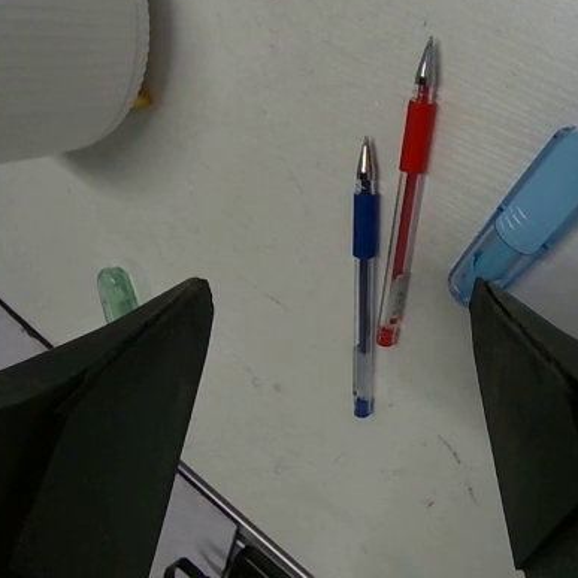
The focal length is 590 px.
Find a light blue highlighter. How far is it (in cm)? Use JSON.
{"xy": [536, 217], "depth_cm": 21.6}
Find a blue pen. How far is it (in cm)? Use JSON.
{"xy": [363, 265], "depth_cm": 26.9}
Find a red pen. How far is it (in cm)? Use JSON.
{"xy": [405, 212], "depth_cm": 25.3}
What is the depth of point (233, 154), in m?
0.30
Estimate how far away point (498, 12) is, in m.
0.22
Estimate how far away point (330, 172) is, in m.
0.27
